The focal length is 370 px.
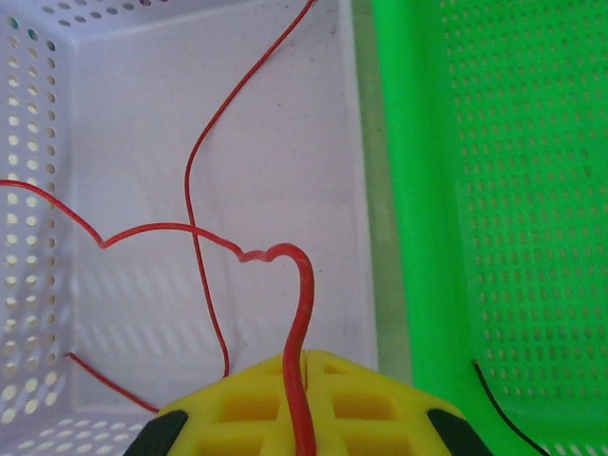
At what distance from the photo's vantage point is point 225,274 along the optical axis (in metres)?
0.27

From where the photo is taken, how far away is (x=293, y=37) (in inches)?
10.74

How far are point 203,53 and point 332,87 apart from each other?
0.11 m

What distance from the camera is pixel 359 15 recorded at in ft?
0.88

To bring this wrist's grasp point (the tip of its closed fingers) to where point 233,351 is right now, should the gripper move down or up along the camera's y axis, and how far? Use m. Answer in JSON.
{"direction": "down", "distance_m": 0.053}

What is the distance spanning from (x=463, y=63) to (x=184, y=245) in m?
0.23

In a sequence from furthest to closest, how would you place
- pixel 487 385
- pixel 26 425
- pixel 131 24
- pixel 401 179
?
pixel 131 24, pixel 26 425, pixel 487 385, pixel 401 179

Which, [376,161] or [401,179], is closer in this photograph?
[401,179]

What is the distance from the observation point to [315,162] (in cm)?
26.2

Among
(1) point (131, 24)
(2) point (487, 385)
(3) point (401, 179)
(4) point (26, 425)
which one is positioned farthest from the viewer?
(1) point (131, 24)

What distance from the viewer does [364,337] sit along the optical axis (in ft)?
0.80

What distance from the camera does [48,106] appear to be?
298 millimetres

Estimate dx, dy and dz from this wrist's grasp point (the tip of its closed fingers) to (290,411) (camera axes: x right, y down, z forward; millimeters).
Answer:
(-3, -4, -30)

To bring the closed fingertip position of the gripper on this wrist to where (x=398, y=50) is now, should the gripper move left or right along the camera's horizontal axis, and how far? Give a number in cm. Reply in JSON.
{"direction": "right", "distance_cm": 4.1}

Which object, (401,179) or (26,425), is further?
(26,425)

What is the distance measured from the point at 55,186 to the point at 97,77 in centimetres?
9.8

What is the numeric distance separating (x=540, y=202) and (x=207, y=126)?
233 mm

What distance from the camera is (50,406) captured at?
27.6 centimetres

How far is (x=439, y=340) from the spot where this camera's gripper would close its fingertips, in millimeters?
81

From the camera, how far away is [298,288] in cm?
25.9

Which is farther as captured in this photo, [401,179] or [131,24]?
[131,24]

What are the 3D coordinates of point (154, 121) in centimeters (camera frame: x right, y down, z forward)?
(-11.6, -8.6, 29.6)

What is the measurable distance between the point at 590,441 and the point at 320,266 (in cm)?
17.9

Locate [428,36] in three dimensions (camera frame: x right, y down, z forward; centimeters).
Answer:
(8.6, -12.8, 24.6)

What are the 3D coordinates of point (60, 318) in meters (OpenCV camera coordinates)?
(-0.188, 0.070, 0.291)

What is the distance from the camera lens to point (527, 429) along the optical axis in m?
0.21

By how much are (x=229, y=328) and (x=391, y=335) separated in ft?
0.37
